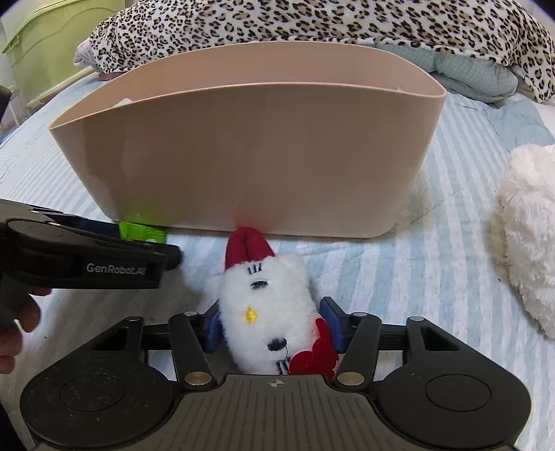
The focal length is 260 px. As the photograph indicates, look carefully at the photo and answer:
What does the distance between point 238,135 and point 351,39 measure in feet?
1.757

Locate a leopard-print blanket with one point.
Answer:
(312, 20)

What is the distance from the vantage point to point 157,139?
4.96 inches

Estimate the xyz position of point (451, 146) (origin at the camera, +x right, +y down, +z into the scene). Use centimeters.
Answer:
(23.8, -13.1, 27.4)

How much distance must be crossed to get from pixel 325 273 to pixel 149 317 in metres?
0.125

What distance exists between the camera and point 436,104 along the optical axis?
0.099 m

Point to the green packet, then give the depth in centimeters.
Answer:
(140, 231), 19.4 centimeters

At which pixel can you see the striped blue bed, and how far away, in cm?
(433,277), 16.2 cm

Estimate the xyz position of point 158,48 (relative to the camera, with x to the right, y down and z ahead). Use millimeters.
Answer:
(-346, -574, 542)

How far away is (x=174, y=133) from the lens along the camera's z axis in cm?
12.3

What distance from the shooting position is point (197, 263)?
7.25 inches

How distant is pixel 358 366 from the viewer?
0.063 metres

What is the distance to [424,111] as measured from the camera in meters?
0.101

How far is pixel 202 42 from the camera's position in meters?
0.510

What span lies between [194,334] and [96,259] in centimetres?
6.3

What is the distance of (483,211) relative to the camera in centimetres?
19.6

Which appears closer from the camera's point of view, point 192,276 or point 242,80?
point 192,276

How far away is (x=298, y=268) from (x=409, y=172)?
3.51 inches

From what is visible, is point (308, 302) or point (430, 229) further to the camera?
point (430, 229)

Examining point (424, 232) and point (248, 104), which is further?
point (424, 232)
